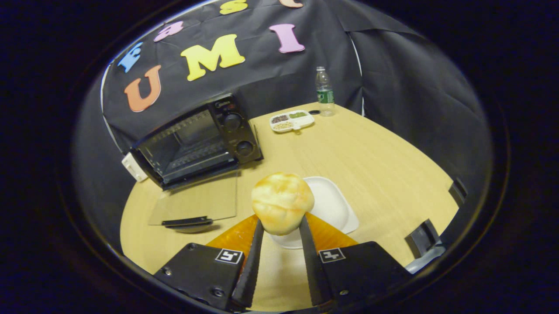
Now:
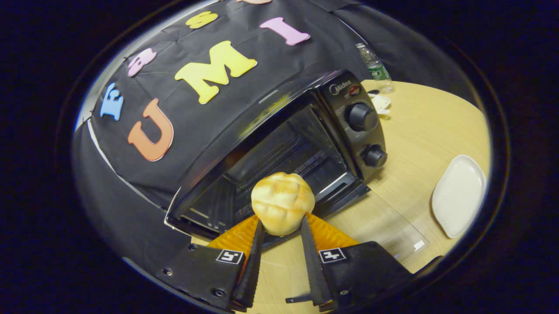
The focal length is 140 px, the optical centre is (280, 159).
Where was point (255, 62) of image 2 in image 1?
[243, 59]
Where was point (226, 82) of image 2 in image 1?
[213, 69]
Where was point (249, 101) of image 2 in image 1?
[222, 89]
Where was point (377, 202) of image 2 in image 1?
[239, 180]
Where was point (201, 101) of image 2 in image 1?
[188, 78]
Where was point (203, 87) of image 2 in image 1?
[195, 68]
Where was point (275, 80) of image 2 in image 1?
[249, 79]
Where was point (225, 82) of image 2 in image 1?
[212, 69]
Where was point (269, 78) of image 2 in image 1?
[246, 76]
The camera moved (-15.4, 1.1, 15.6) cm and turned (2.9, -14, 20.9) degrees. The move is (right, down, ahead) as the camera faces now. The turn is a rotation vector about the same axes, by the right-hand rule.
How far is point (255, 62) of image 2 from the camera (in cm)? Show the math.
Match in image 1: (243, 59)
Lens distortion: too large to triangulate
Depth ≈ 51.7 cm
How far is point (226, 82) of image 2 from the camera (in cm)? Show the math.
Match in image 1: (213, 69)
Lens distortion: too large to triangulate
Depth ≈ 54.1 cm
